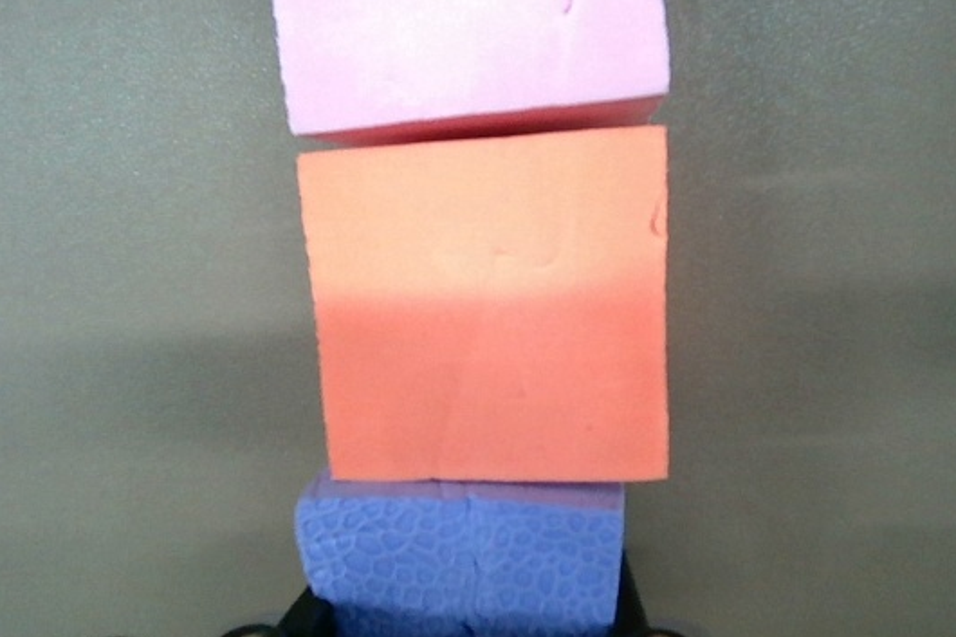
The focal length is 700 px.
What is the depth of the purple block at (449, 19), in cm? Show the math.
Real size ~ 6.2 cm
Edges: (276, 19), (664, 19)
Size in the image = 664 - 276 = 388 px
Distance = focal length * real size / size in the image = 700 * 6.2 / 388 = 11.2 cm
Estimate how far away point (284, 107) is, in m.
0.172
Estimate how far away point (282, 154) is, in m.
0.175
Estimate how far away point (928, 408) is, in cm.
17.0
